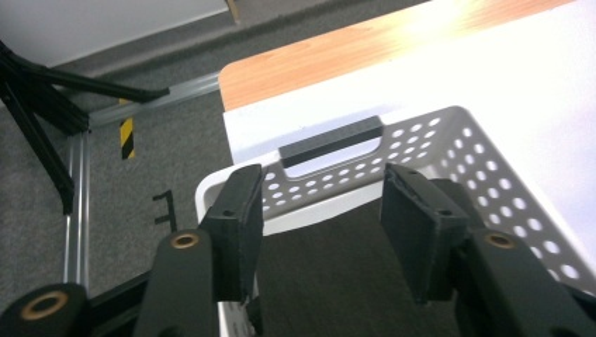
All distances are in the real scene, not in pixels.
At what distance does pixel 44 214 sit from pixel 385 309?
133.6cm

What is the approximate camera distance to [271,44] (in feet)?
4.269

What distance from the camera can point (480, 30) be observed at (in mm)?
386

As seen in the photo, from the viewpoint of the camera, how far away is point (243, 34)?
1.351m

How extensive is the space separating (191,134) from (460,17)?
98.4 cm

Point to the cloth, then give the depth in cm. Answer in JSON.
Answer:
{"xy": [331, 280], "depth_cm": 20.0}

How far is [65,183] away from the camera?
107.1 centimetres

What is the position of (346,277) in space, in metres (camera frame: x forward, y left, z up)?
(0.201, -0.032, -0.072)

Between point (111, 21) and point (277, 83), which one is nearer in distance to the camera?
point (277, 83)

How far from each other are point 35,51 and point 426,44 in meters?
1.486

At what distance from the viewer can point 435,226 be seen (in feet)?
0.232

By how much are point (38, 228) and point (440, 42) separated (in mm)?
1353

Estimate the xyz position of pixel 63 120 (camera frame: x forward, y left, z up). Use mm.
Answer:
(1146, 887, 185)

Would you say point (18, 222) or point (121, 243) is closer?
point (121, 243)

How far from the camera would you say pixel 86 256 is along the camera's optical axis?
1001mm

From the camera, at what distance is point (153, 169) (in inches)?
43.90

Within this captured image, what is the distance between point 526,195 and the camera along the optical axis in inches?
7.50

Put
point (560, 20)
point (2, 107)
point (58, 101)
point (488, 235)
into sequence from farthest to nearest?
point (2, 107), point (58, 101), point (560, 20), point (488, 235)
